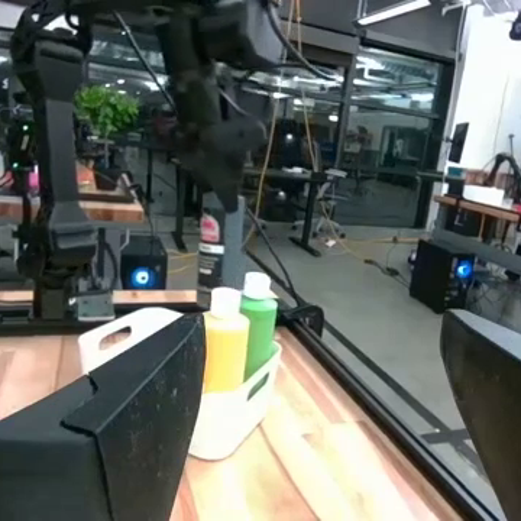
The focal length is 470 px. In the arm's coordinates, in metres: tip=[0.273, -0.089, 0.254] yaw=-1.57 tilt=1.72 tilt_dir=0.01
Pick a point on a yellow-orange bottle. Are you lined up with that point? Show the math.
Yellow-orange bottle: pixel (226, 323)
Spot straight below the gripper: below the image
Gap right in the image ≈ -0.060 m
Gap up in the image ≈ 0.311 m
Image right, in the arm's axes = (cos(yaw), sin(yaw)) = (cos(-1.57), sin(-1.57)) = (0.001, -1.000)
Image up, in the arm's axes = (-sin(yaw), cos(yaw)) = (1.000, 0.001)
Move = gap right · image right + gap up · image up = -0.060 · (0.001, -1.000) + 0.311 · (1.000, 0.001) = (0.311, 0.060) m
New position = tip + move = (0.273, -0.089) + (0.311, 0.060) = (0.584, -0.029) m
Length of the move = √(0.311² + 0.060²) = 0.317 m
Lined up (within 0.02 m)? 0.317 ≥ 0.02, so no
